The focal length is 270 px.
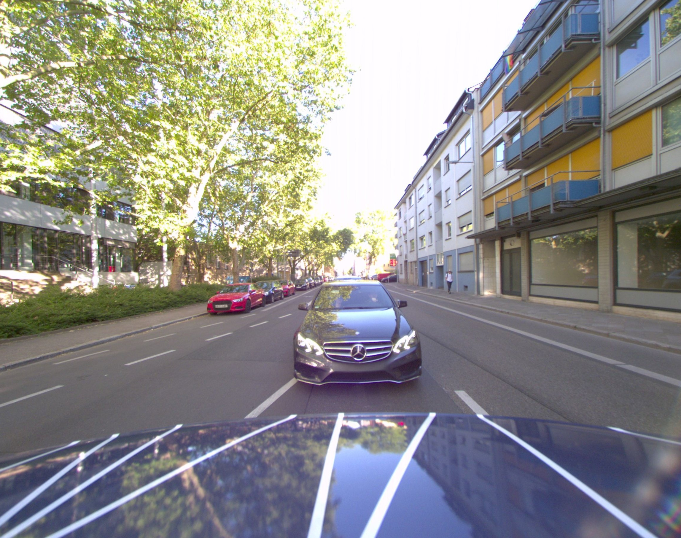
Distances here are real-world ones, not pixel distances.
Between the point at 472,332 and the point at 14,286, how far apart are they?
2039cm

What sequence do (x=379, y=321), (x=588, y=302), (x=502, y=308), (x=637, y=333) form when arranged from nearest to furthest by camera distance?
(x=379, y=321) < (x=637, y=333) < (x=588, y=302) < (x=502, y=308)

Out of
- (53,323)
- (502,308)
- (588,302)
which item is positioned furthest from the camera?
(502,308)

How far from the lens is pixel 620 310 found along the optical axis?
854 cm

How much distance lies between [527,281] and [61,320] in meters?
18.2

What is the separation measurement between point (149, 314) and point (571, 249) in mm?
19596

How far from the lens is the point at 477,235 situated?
1565 centimetres

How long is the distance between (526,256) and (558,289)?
2350 mm

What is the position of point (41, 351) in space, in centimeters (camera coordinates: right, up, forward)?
(-740, -205, 668)

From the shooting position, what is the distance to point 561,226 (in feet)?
35.5

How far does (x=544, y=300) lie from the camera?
466 inches

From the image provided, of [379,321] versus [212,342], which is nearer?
[379,321]

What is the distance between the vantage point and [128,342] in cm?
810

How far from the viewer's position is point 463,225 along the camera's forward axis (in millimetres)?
19889

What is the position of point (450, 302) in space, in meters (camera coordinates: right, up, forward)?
(6.76, -2.04, 16.36)

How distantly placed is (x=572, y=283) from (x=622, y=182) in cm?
576

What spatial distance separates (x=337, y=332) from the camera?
3.85 meters

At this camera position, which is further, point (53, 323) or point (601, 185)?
point (601, 185)

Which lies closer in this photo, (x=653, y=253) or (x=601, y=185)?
(x=601, y=185)

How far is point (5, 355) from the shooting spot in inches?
249

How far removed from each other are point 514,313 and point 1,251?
30.4 meters

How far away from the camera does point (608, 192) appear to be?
8845mm

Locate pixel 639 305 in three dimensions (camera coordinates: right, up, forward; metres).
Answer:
(8.99, -1.11, 8.02)
